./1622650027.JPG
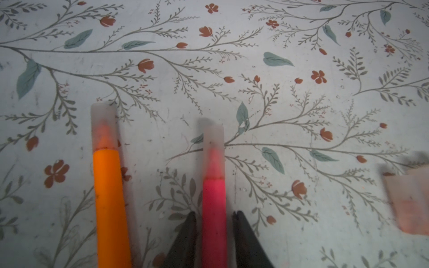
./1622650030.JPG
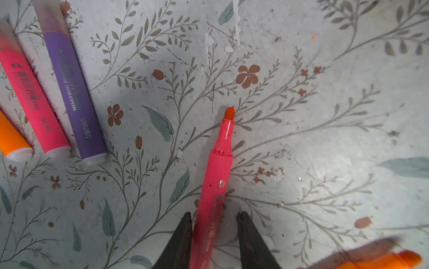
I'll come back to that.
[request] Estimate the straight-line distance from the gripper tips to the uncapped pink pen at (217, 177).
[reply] 2.9 centimeters
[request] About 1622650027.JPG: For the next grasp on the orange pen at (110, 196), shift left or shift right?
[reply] left
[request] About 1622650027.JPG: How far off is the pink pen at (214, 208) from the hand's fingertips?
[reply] 0.9 centimeters
